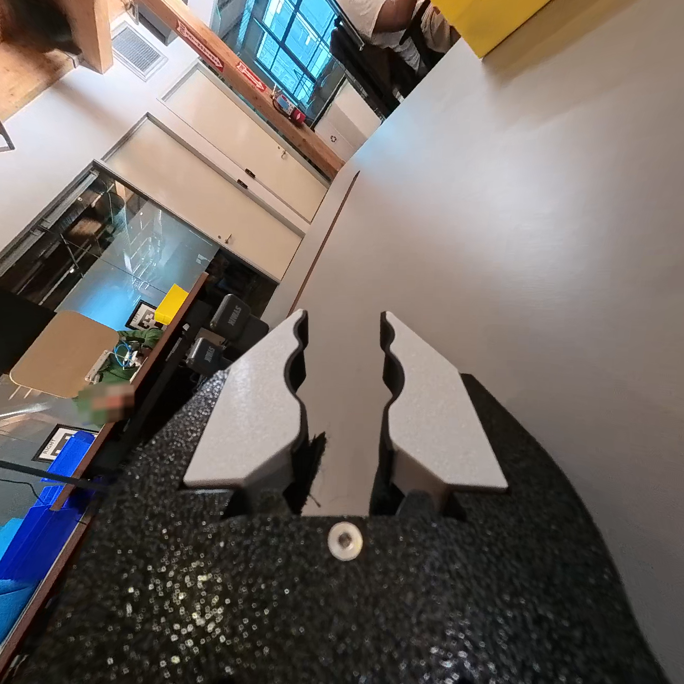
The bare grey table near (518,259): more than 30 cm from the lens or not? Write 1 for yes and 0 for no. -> 0
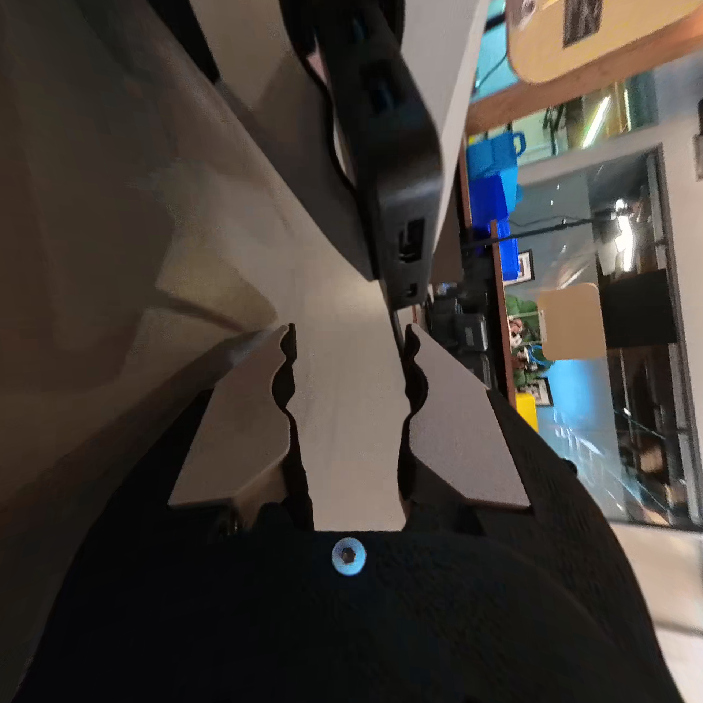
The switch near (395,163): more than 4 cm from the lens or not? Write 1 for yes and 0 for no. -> 1
